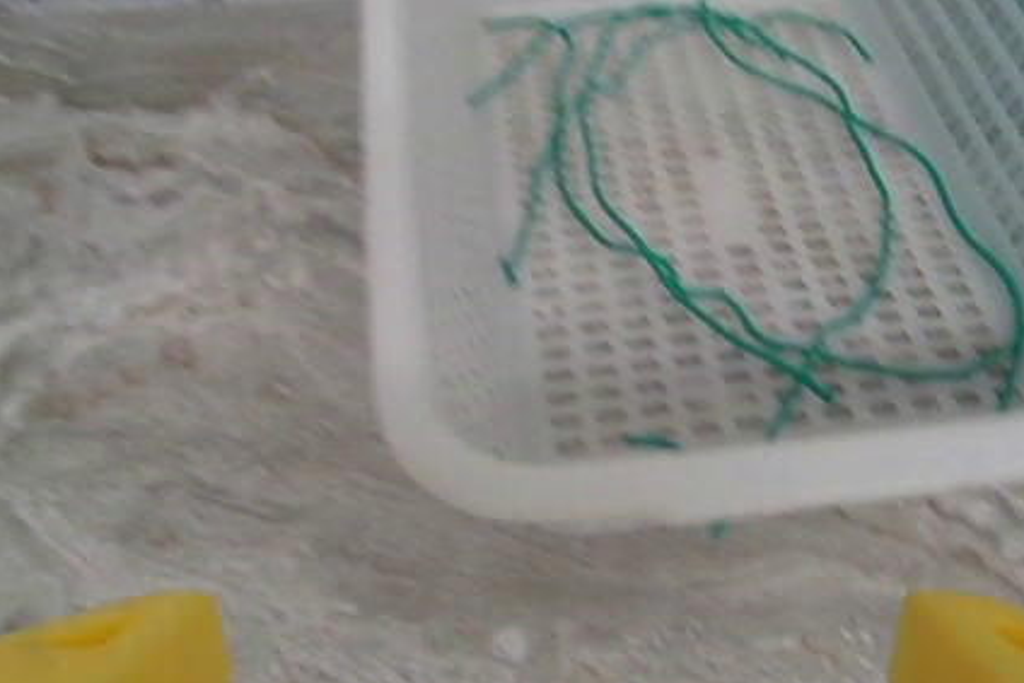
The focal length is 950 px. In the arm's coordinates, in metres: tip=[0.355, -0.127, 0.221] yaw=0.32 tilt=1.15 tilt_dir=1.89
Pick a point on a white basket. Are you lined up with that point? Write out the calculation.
White basket: at (392, 216)
Going straight down, the gripper lands: below the image
Error right in the image ≈ -0.044 m
Error up in the image ≈ 0.148 m
Image right, in the arm's axes = (cos(yaw), sin(yaw)) = (cos(0.32), sin(0.32)) = (0.949, 0.315)
Image up, in the arm's axes = (-sin(yaw), cos(yaw)) = (-0.315, 0.949)
Move = error right * image right + error up * image up = -0.044 * (0.949, 0.315) + 0.148 * (-0.315, 0.949) = (-0.088, 0.127) m
Goal = tip + move = (0.355, -0.127) + (-0.088, 0.127) = (0.267, 0.000) m
Distance to move = sqrt((-0.088)^2 + 0.127^2) = 0.155 m
Lined up (within 0.02 m)? 0.155 >= 0.02, so no
